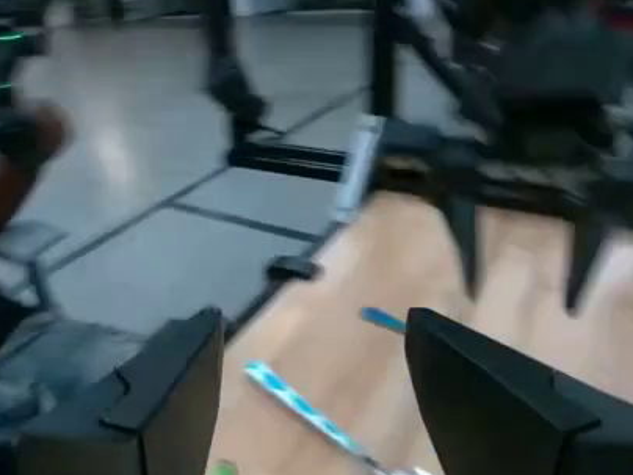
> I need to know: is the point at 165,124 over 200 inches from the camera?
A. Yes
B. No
B
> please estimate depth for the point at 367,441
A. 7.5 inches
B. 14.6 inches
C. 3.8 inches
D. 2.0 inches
B
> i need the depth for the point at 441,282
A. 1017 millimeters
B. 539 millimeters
B
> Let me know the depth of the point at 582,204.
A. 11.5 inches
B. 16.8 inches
A
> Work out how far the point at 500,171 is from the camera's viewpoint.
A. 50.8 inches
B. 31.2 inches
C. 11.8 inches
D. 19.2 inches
C
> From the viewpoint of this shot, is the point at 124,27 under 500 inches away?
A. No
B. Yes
B
